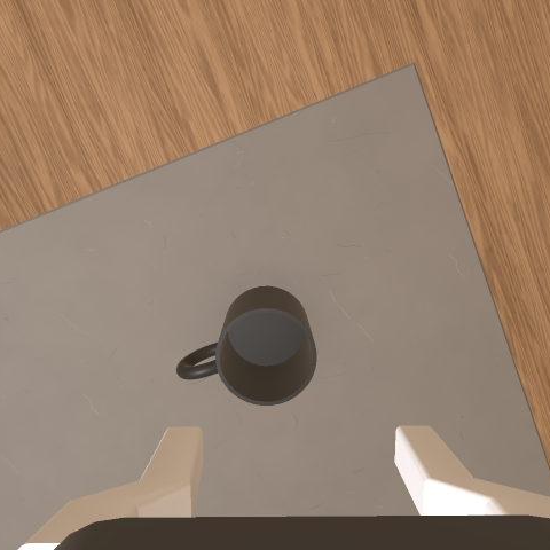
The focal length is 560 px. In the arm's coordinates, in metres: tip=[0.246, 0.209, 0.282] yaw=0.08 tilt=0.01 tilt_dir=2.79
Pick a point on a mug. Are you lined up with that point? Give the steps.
Mug: at (259, 348)
Going straight down, the gripper lands at: (277, 265)
Error right in the image ≈ -0.016 m
Error up in the image ≈ -0.070 m
Image right, in the arm's axes = (cos(yaw), sin(yaw)) = (cos(0.08), sin(0.08)) = (0.997, 0.080)
Image up, in the arm's axes = (-sin(yaw), cos(yaw)) = (-0.080, 0.997)
Move = error right × image right + error up × image up = -0.016 × (0.997, 0.080) + (-0.070) × (-0.080, 0.997) = (-0.010, -0.071) m
Goal = tip + move = (0.246, 0.209) + (-0.010, -0.071) = (0.236, 0.138) m
Length of the move = √((-0.010)² + (-0.071)²) = 0.072 m
Lined up (within 0.02 m)? 0.072 ≥ 0.02, so no
